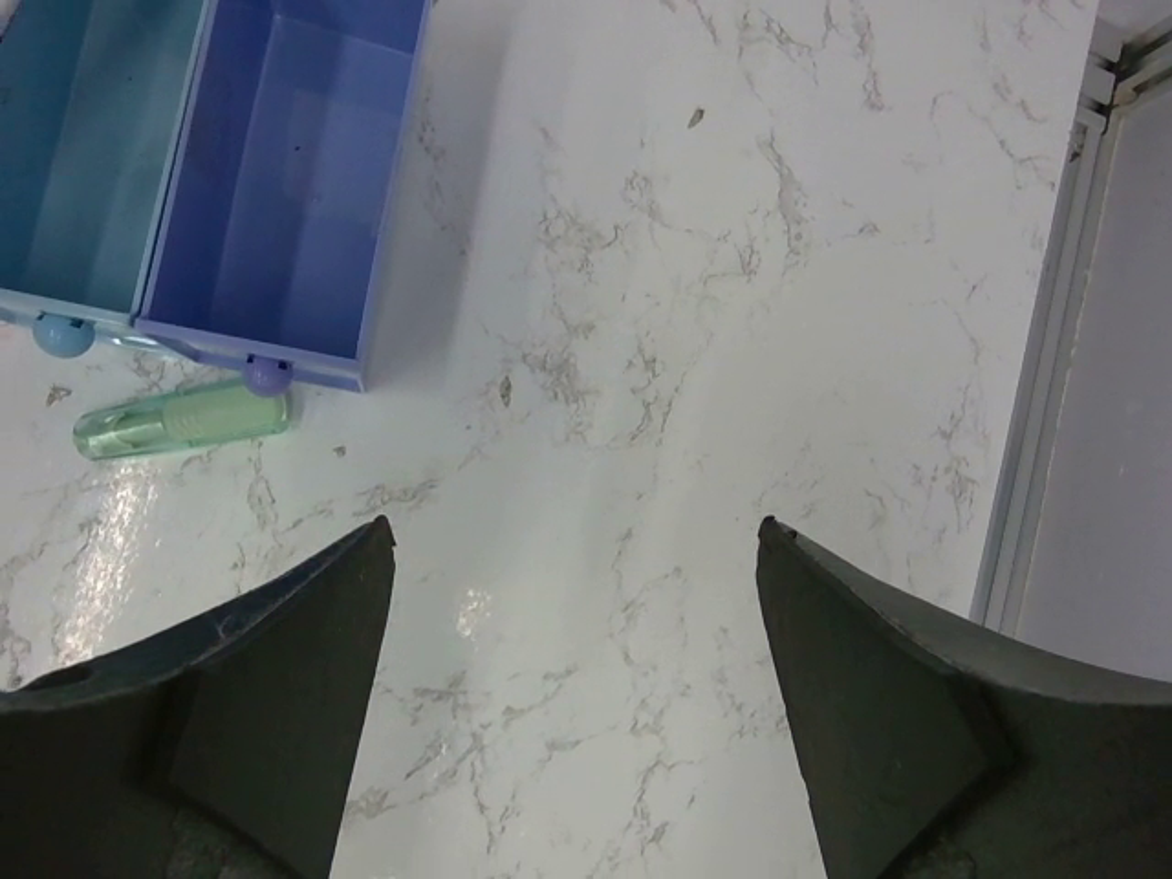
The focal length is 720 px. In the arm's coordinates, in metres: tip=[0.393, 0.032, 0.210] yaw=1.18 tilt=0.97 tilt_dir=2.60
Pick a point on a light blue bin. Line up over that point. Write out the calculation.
Light blue bin: pixel (96, 72)
Where the gripper would land: (491, 523)
Gap right in the image ≈ -0.173 m
Gap up in the image ≈ 0.197 m
Image right, in the arm's axes = (cos(yaw), sin(yaw)) = (cos(1.18), sin(1.18)) = (0.381, 0.925)
Image up, in the arm's axes = (-sin(yaw), cos(yaw)) = (-0.925, 0.381)
Move = gap right * image right + gap up * image up = -0.173 * (0.381, 0.925) + 0.197 * (-0.925, 0.381) = (-0.248, -0.085) m
New position = tip + move = (0.393, 0.032) + (-0.248, -0.085) = (0.145, -0.053) m
Length of the move = sqrt((-0.248)^2 + (-0.085)^2) = 0.262 m
Lined up before moving (within 0.02 m)? 0.262 >= 0.02, so no
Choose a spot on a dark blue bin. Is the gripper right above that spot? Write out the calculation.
Dark blue bin: pixel (270, 233)
Where the gripper would land: (491, 523)
Gap right in the image ≈ -0.100 m
Gap up in the image ≈ 0.131 m
Image right, in the arm's axes = (cos(yaw), sin(yaw)) = (cos(1.18), sin(1.18)) = (0.381, 0.925)
Image up, in the arm's axes = (-sin(yaw), cos(yaw)) = (-0.925, 0.381)
Move = gap right * image right + gap up * image up = -0.100 * (0.381, 0.925) + 0.131 * (-0.925, 0.381) = (-0.159, -0.043) m
New position = tip + move = (0.393, 0.032) + (-0.159, -0.043) = (0.234, -0.011) m
Length of the move = sqrt((-0.159)^2 + (-0.043)^2) = 0.165 m
Lined up (within 0.02 m)? 0.165 >= 0.02, so no
